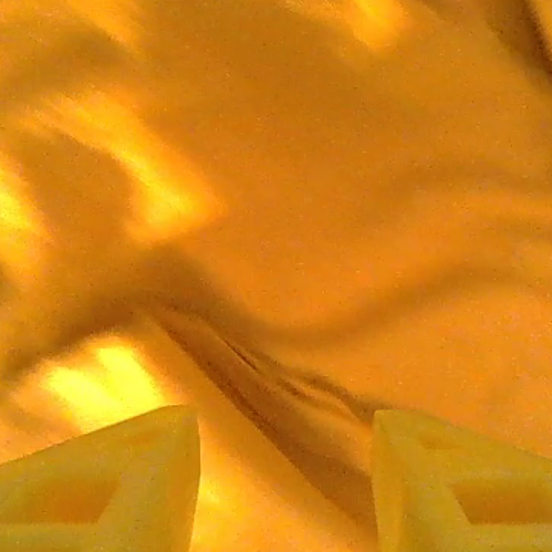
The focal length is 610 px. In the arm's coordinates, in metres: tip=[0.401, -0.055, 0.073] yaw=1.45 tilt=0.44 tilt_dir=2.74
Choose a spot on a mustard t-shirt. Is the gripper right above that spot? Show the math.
Mustard t-shirt: at (295, 153)
Spot straight below the gripper: (253, 341)
Gap right in the image ≈ 0.010 m
Gap up in the image ≈ 0.049 m
Image right, in the arm's axes = (cos(yaw), sin(yaw)) = (cos(1.45), sin(1.45)) = (0.121, 0.993)
Image up, in the arm's axes = (-sin(yaw), cos(yaw)) = (-0.993, 0.121)
Move = gap right × image right + gap up × image up = 0.010 × (0.121, 0.993) + 0.049 × (-0.993, 0.121) = (-0.047, 0.016) m
Goal = tip + move = (0.401, -0.055) + (-0.047, 0.016) = (0.354, -0.039) m
Length of the move = √((-0.047)² + 0.016²) = 0.050 m
Lined up (within 0.02 m)? 0.050 ≥ 0.02, so no
